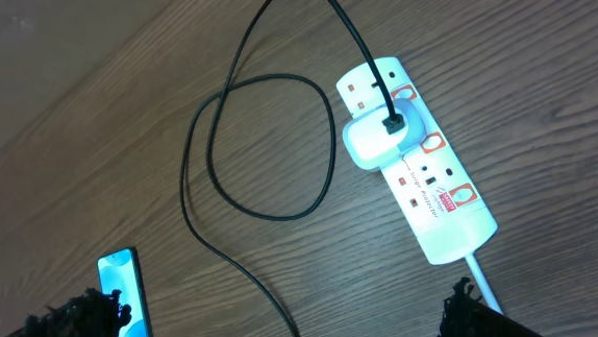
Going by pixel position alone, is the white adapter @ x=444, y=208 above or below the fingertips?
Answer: above
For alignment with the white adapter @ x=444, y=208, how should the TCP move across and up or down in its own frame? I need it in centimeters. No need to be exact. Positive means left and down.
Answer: (-14, 7)
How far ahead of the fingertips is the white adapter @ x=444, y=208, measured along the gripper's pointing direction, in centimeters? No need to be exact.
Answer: 20
